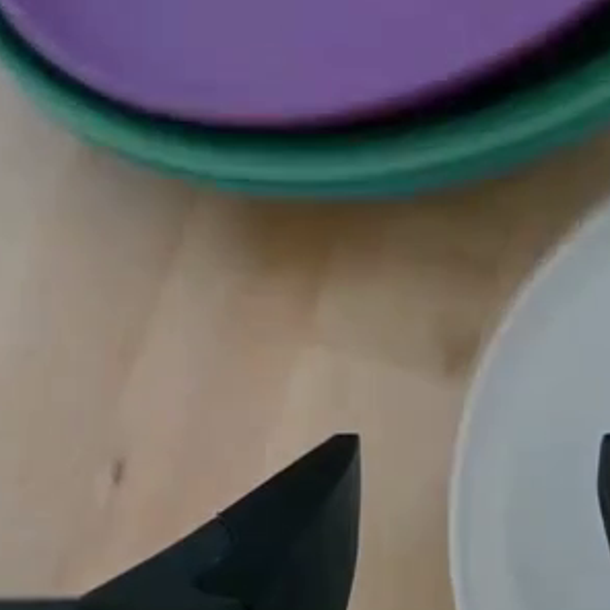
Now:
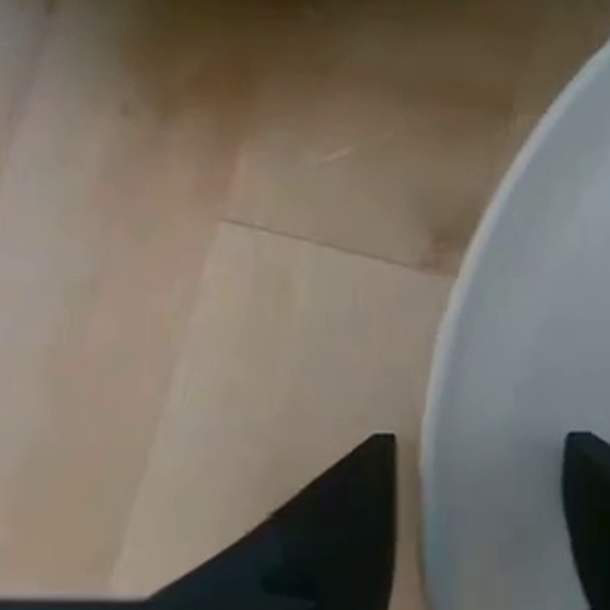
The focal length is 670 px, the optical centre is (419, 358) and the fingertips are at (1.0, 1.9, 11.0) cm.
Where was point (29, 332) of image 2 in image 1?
[169, 418]
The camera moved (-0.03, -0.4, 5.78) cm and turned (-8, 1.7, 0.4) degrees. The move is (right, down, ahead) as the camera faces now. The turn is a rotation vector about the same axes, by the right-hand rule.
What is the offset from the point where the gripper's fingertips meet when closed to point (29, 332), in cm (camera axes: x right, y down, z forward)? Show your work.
Same point in image 1: (169, 418)
Lens distortion: small
Without the rotation = (169, 418) rotated by (8, -1.7, -0.4) degrees = (147, 326)
Parallax in x = 147 - 29 = 118 px
Pixels from centre = 147 - 419 = -272 px
Depth = (focal length * move right - pixels from centre * move ahead) / parallax = (670 * (-0.03) - (-272) * 5.78) / 118 = (-20.1 - (-1572.16)) / 118 = 1552.06 / 118 = 13.2 cm
Right of the camera = (x - centre x) * depth / focal length = (29 - 419) * 13.2 / 670 = -7.7 cm
Down from the camera = (y - centre y) * depth / focal length = (332 - 358) * 13.2 / 670 = -0.5 cm
Offset = (right, down, depth) - fingertips = (-7.7, -0.5, 13.2) - (1.0, 1.9, 11.0) = (-8.7, -2.4, 2.2) cm
If I closed now, would that point be between the fingertips? no
